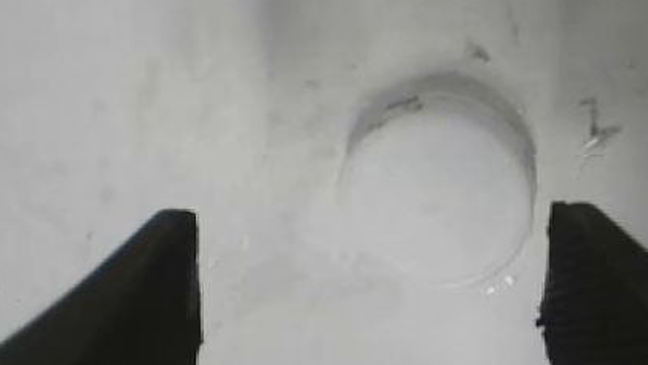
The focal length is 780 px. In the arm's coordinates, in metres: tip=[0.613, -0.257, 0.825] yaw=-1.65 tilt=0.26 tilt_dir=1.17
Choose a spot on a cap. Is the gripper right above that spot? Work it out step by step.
Cap: pixel (438, 180)
Spot straight below the gripper: (412, 172)
Gap right in the picture ≈ 0.005 m
Gap up in the picture ≈ -0.002 m
Picture right, in the arm's axes = (cos(yaw), sin(yaw)) = (cos(-1.65), sin(-1.65)) = (-0.079, -0.997)
Picture up, in the arm's axes = (-sin(yaw), cos(yaw)) = (0.997, -0.079)
Move = gap right × picture right + gap up × picture up = 0.005 × (-0.079, -0.997) + (-0.002) × (0.997, -0.079) = (-0.002, -0.005) m
Goal = tip + move = (0.613, -0.257) + (-0.002, -0.005) = (0.611, -0.262) m
Distance to move = √((-0.002)² + (-0.005)²) = 0.005 m
Lined up (within 0.02 m)? 0.005 < 0.02, so yes
